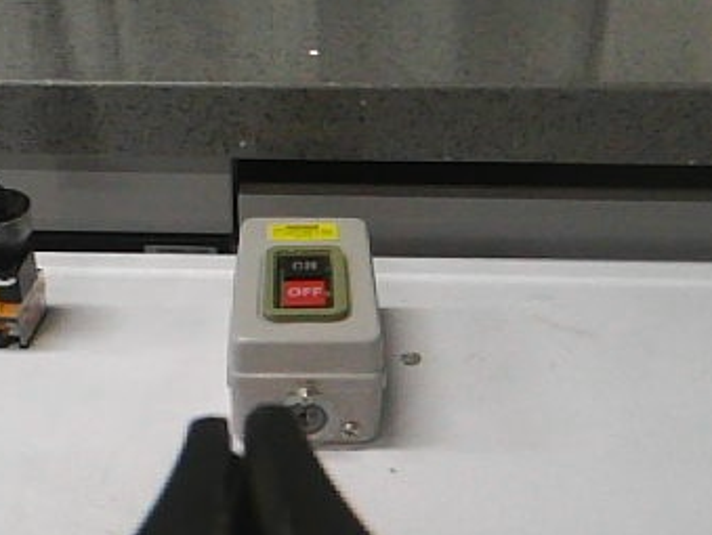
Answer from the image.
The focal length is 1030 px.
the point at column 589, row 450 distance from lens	41 cm
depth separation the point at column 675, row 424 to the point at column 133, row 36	12 cm
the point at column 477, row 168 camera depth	52 cm
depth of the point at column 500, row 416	43 cm
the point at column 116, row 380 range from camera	44 cm
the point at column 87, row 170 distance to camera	51 cm
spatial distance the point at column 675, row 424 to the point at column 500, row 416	7 cm
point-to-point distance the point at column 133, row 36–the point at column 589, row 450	32 cm
